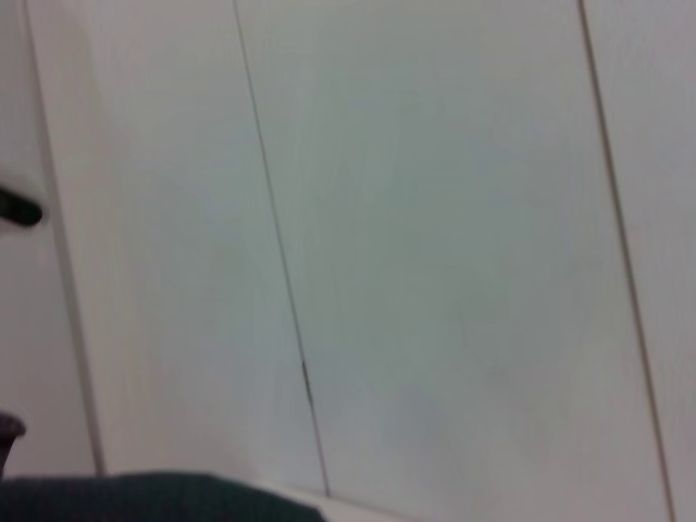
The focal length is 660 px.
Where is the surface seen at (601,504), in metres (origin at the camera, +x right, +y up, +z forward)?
(0.174, -0.170, 0.471)

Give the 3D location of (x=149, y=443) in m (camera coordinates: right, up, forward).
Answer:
(-0.339, -0.296, 1.092)

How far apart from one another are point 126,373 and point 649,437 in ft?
3.004

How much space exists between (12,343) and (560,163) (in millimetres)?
1157

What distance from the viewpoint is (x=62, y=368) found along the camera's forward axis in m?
1.308

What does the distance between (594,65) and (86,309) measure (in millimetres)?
1095

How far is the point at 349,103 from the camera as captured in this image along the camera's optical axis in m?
0.600

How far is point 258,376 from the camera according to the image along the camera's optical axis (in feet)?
2.602

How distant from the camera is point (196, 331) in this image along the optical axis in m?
0.898

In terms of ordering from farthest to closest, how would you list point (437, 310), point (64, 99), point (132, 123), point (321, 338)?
point (64, 99)
point (132, 123)
point (321, 338)
point (437, 310)

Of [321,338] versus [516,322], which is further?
[321,338]

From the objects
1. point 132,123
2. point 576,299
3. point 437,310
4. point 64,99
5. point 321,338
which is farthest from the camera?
point 64,99

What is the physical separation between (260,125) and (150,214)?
0.320 meters

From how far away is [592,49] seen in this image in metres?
0.424

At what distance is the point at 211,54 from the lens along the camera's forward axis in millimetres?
772

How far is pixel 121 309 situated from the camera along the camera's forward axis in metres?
1.113

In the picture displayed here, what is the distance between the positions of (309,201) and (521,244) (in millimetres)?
254

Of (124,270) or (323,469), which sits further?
(124,270)

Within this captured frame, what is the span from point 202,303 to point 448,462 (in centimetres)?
42.9

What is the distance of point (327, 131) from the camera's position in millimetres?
630

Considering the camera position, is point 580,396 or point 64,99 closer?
point 580,396

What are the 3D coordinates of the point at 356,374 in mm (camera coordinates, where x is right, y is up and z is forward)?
(1, -110, 651)

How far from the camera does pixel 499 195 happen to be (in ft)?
1.613
